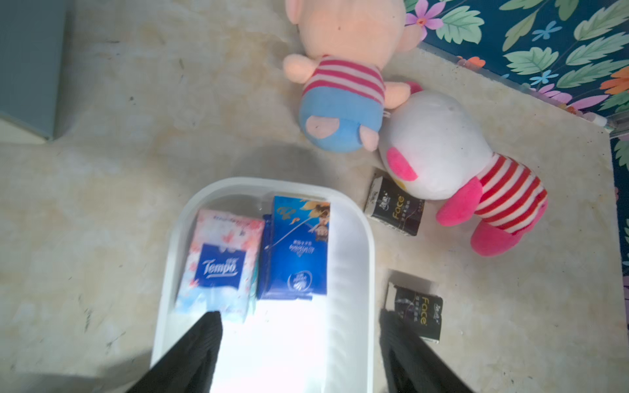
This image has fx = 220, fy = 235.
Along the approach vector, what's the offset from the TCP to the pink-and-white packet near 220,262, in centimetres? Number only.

6.3

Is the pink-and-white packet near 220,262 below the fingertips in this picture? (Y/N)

N

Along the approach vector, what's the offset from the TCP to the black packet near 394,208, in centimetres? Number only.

15.8

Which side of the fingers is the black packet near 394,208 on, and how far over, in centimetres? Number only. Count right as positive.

+10.2

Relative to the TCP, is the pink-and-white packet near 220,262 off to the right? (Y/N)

N

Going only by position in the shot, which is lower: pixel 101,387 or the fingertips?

pixel 101,387

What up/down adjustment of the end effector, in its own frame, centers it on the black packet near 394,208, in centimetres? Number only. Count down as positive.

+3.6

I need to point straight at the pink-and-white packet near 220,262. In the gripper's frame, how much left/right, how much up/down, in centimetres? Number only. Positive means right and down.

-6.3, +2.5

